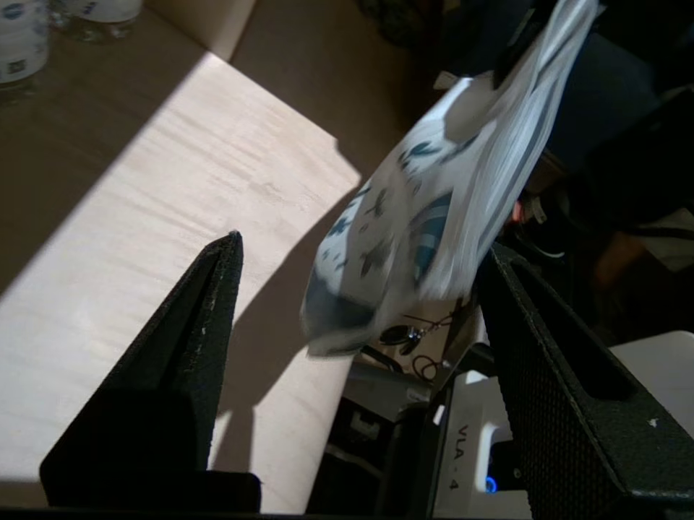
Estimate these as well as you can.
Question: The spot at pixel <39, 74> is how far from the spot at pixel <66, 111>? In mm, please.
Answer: 28

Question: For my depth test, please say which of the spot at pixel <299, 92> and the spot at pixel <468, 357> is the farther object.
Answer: spot at pixel <299, 92>

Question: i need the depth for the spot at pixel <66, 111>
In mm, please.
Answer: 279

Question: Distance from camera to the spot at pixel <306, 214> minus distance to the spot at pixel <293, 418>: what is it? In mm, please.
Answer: 64

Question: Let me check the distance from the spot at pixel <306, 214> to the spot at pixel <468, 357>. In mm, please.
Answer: 275

